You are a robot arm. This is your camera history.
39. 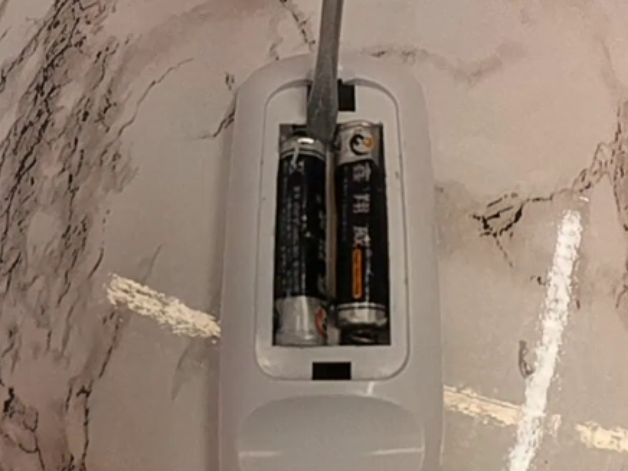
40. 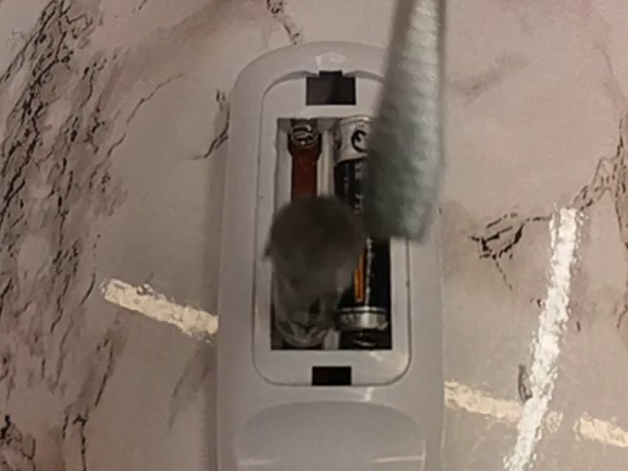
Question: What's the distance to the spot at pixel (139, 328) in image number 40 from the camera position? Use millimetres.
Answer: 107 mm

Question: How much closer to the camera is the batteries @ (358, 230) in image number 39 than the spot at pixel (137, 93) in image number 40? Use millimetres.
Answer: 34 mm

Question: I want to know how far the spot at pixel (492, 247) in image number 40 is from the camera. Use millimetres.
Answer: 108 mm

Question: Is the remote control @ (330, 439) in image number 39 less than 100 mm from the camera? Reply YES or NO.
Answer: YES

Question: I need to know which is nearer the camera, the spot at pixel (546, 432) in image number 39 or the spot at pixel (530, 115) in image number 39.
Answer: The spot at pixel (546, 432) in image number 39

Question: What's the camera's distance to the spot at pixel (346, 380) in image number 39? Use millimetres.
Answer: 83 mm

